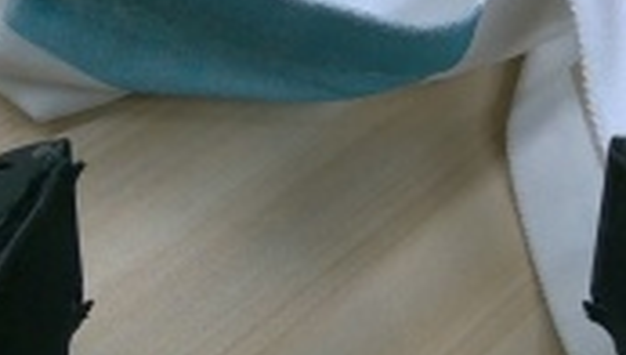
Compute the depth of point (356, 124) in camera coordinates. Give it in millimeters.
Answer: 195 millimeters.
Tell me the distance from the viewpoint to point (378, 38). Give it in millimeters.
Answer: 143 millimeters.
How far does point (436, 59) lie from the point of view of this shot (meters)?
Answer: 0.150 meters.
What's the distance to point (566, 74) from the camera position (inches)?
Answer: 7.6 inches.
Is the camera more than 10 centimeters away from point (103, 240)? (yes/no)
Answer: Yes.
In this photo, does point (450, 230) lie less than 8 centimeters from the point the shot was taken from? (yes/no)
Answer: No.
